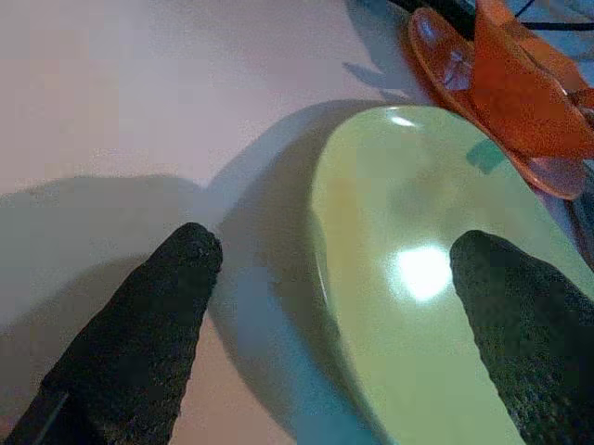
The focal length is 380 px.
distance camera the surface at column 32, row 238 Around 94 millimeters.
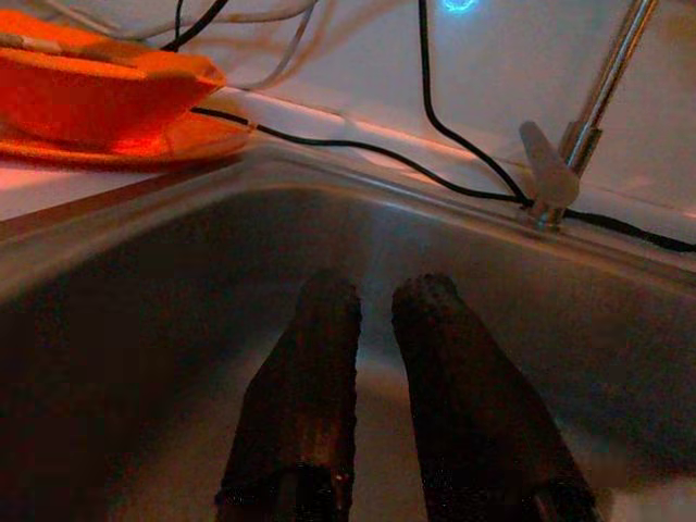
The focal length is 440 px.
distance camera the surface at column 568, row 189 Around 329 millimeters.
